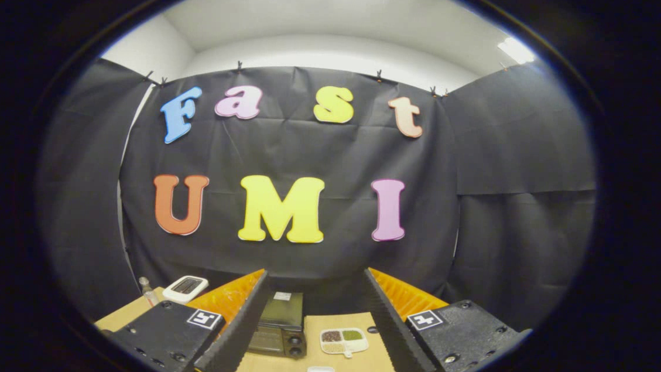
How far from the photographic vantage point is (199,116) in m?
0.71

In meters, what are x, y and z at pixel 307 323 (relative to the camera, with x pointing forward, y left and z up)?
(0.538, 0.082, -0.609)

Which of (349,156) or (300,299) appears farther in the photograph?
(349,156)

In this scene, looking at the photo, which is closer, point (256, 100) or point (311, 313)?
point (311, 313)

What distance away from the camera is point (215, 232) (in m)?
0.66

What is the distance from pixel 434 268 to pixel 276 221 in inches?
31.98

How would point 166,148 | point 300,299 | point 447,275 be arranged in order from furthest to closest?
point 447,275 → point 166,148 → point 300,299

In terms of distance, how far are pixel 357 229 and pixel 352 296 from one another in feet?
1.17

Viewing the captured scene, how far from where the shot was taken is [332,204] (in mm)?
771

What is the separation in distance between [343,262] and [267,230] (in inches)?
13.77

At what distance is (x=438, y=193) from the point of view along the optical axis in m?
0.83

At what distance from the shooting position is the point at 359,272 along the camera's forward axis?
72.3 cm

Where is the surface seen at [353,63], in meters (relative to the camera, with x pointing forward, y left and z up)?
(0.888, -0.150, 0.848)

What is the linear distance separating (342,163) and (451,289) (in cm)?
97.2

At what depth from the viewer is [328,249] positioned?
726 mm

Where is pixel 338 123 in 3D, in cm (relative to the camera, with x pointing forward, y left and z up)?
(83.3, -4.1, 33.1)

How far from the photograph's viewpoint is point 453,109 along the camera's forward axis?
84.0 cm

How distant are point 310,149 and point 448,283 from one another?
1088mm

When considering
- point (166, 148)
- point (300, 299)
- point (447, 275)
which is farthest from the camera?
point (447, 275)

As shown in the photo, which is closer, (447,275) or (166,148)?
(166,148)

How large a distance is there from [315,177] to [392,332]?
74.1cm

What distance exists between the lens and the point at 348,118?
837mm

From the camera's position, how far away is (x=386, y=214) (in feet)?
2.52
